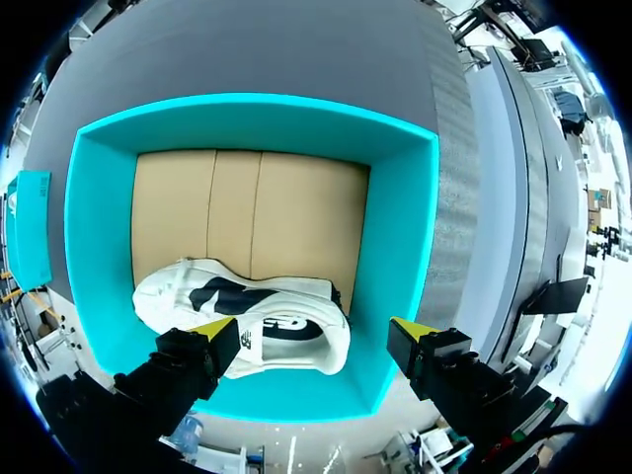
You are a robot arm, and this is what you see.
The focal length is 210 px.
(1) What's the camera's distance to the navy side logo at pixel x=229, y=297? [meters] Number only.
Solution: 0.201
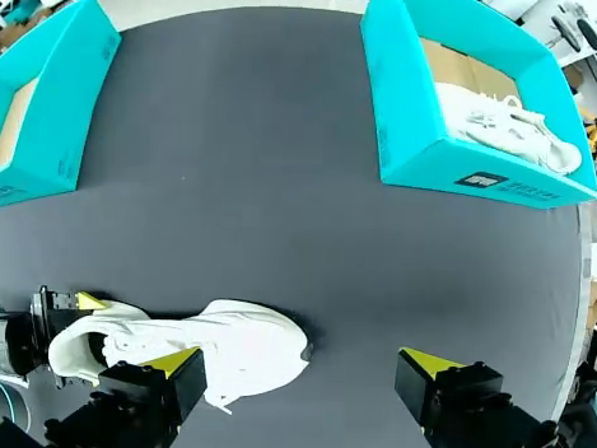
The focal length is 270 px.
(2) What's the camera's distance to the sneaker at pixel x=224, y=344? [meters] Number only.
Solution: 0.218
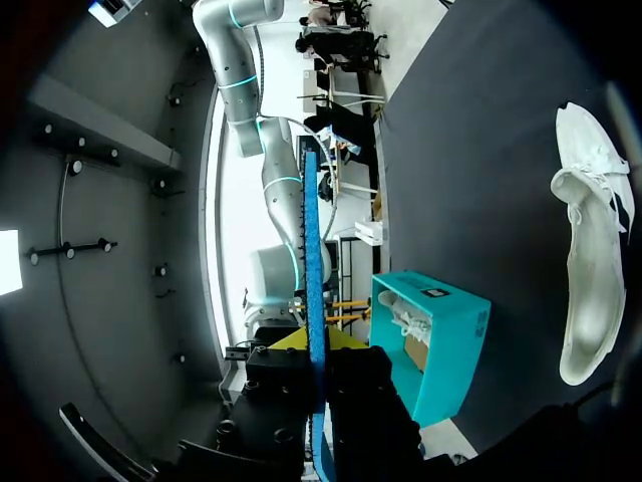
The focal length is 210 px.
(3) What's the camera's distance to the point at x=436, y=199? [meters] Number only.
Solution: 0.478
